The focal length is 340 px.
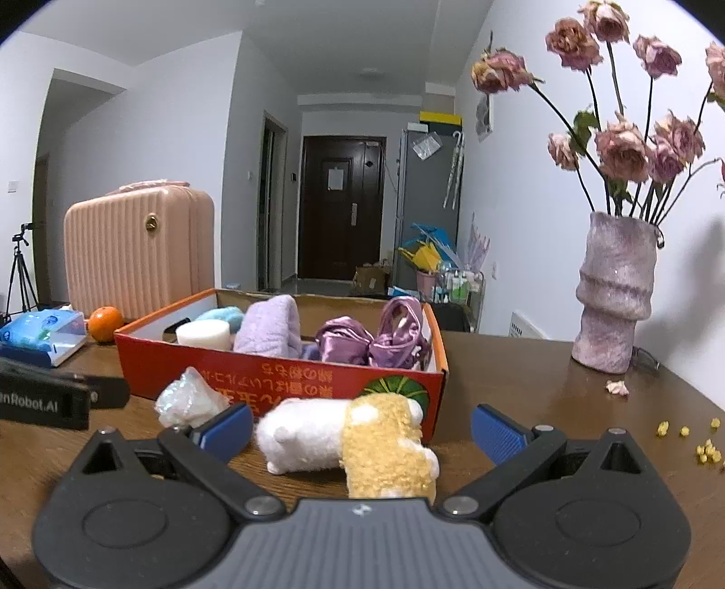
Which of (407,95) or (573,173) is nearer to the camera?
(573,173)

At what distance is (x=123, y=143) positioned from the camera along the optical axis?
2.32 metres

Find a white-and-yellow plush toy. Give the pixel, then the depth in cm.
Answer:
[354, 435], 21.2 cm

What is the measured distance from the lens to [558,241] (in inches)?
39.89

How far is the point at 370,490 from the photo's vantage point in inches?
6.95

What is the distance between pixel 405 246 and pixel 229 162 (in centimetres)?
170.4

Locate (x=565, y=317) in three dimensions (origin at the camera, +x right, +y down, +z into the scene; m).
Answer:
(0.652, -0.030, 0.955)

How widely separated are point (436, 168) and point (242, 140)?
1784 millimetres

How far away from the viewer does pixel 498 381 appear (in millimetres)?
399

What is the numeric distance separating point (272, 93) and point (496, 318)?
3.35 m

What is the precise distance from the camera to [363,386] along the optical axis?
0.861ft

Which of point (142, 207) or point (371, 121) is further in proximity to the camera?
point (371, 121)

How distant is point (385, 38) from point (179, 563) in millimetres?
3500

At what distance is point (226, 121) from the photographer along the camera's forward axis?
7.441ft

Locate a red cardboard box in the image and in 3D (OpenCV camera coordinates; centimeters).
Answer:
(281,367), at (-6.6, 3.2, 26.4)

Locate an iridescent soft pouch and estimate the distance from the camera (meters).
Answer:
(190, 400), 0.223 meters

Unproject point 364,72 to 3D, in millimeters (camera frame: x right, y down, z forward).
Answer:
(5, -2942, 3084)

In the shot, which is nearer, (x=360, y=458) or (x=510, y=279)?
(x=360, y=458)

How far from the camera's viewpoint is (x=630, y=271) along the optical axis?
0.37 m

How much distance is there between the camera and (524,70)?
26.9cm
